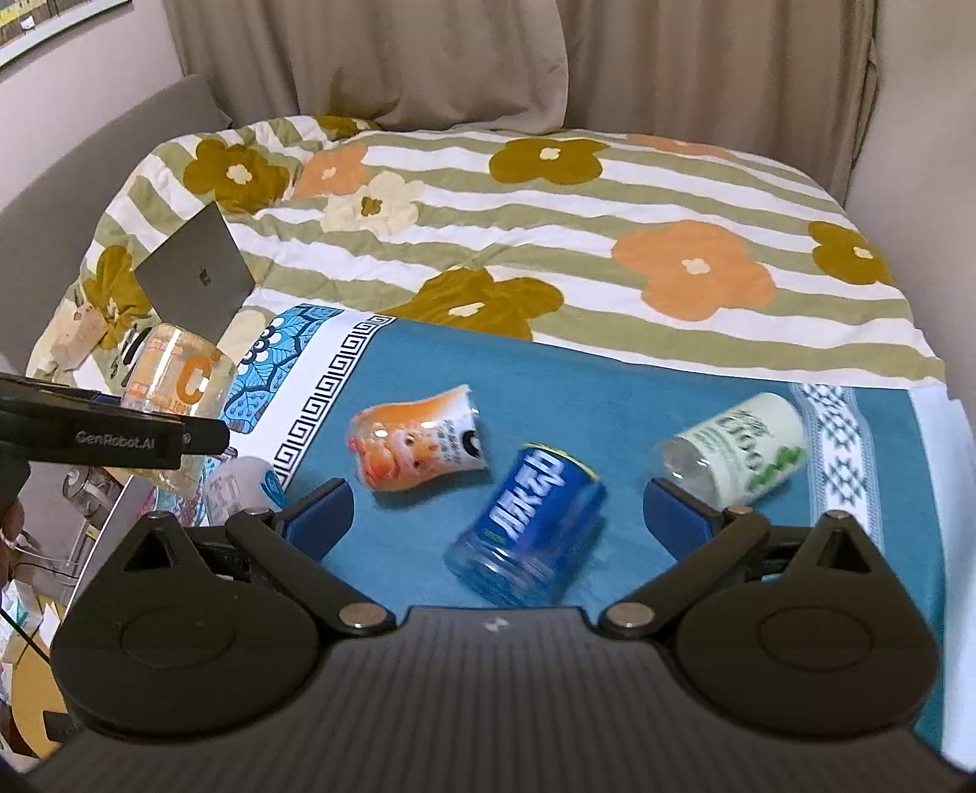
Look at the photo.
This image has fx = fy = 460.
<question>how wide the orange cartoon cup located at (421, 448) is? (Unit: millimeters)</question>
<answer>54 millimeters</answer>
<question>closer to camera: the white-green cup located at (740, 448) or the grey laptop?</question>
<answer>the white-green cup</answer>
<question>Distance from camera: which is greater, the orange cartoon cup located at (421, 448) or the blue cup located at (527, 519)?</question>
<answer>the orange cartoon cup</answer>
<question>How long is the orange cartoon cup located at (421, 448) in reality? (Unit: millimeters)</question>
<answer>77 millimeters</answer>
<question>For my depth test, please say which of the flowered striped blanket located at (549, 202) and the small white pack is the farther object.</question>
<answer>the flowered striped blanket</answer>
